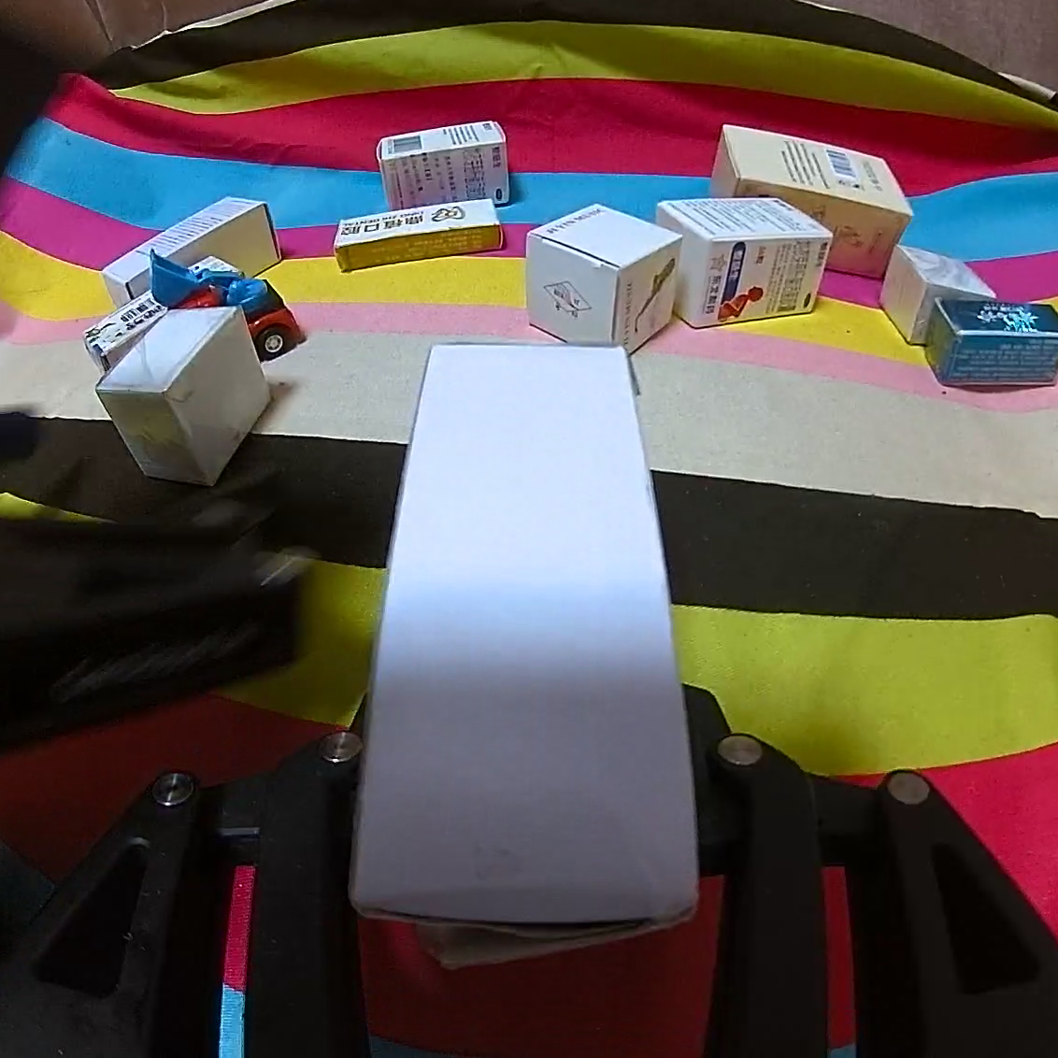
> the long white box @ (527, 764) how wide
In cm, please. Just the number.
3.8
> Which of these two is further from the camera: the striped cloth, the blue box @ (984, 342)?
blue box
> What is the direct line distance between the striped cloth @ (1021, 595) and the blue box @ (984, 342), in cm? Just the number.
11.0
